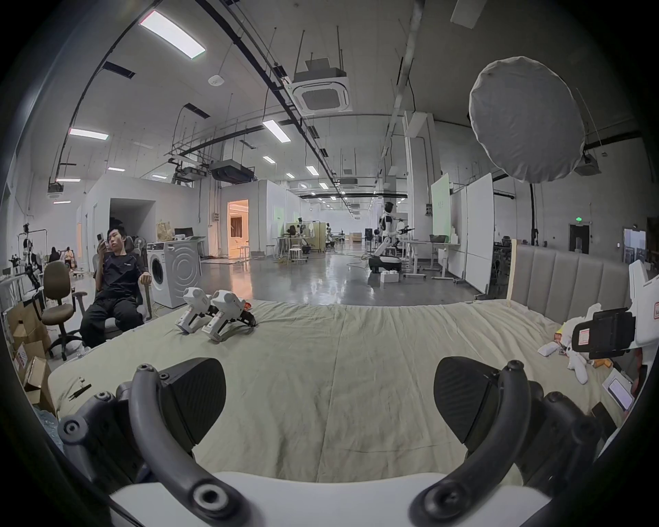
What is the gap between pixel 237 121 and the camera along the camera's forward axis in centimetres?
438.5

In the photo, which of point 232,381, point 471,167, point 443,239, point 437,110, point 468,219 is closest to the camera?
point 232,381

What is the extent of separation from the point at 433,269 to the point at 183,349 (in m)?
4.800

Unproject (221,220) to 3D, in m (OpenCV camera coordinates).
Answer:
(-4.271, -1.712, 6.770)

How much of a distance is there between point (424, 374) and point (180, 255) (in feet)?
8.755

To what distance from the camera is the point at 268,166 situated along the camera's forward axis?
687.8cm

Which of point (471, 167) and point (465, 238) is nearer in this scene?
point (465, 238)

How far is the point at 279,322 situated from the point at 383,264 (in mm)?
3345

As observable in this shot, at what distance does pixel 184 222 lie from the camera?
580.4 centimetres

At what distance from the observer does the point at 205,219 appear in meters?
6.218

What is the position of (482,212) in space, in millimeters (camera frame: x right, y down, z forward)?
(2283, -776, 2266)

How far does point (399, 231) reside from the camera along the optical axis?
383.0 cm

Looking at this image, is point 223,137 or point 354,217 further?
point 354,217

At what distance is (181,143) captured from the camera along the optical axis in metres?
4.545

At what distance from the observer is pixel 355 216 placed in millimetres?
6976

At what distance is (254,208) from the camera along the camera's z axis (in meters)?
6.671

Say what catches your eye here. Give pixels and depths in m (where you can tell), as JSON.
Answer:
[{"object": "washing machine", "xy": [175, 271], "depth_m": 1.916}, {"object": "person", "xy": [114, 286]}]

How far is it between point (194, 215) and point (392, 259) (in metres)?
7.109
